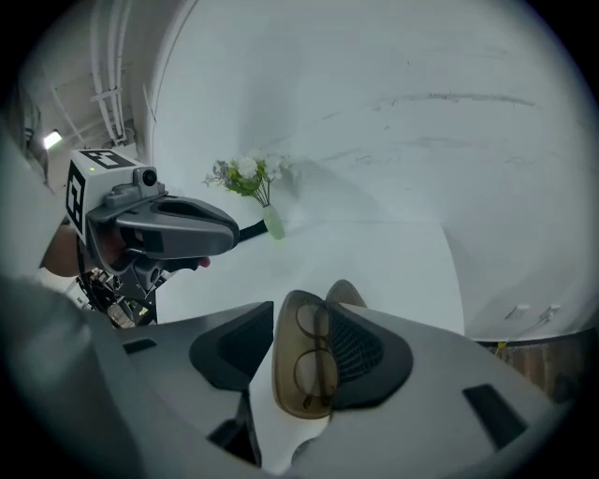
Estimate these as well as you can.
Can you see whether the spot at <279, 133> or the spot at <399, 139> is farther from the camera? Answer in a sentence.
Between the spot at <279, 133> and the spot at <399, 139>, the object deeper in the scene is the spot at <279, 133>.
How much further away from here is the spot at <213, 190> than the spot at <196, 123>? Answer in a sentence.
The spot at <213, 190> is farther from the camera than the spot at <196, 123> by 10.3 in.
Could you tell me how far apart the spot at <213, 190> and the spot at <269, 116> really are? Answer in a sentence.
As the crow flies, the spot at <213, 190> to the spot at <269, 116> is 24.6 in.
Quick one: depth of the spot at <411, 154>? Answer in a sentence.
The camera is separated from the spot at <411, 154> by 9.7 in.
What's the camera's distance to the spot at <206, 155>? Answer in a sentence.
The camera is separated from the spot at <206, 155> by 25.0 in.
